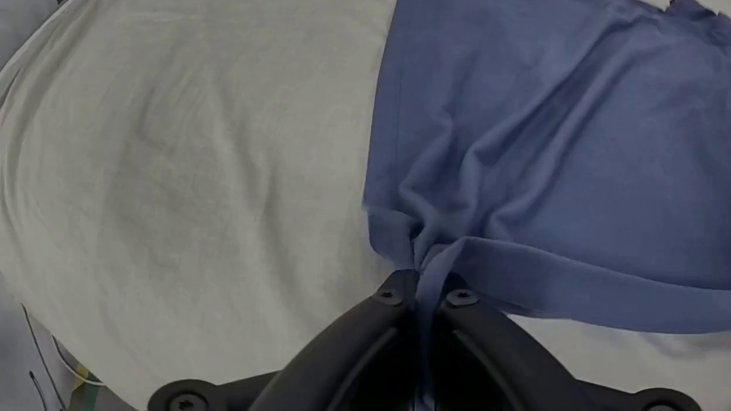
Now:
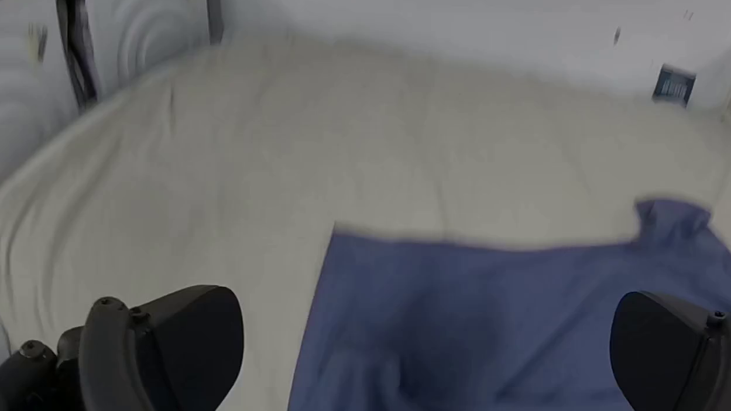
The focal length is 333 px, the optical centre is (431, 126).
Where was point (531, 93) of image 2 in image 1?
out of view
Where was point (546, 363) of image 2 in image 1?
[628, 159]
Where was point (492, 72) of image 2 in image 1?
out of view
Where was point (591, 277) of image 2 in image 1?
[652, 78]
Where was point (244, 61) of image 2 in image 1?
out of view
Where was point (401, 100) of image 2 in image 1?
out of view
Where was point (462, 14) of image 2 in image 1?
out of view
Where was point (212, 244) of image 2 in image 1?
[198, 56]
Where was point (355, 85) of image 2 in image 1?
out of view
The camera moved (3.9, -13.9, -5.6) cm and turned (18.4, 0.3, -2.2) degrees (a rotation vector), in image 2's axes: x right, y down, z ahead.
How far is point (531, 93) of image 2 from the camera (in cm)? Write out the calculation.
Same point in image 1: out of view, so can't triangulate
Estimated depth ≈ 90.7 cm
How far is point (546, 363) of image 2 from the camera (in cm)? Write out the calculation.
Same point in image 1: (628, 159)
Lens distortion: too large to triangulate
Estimated depth ≈ 28.1 cm
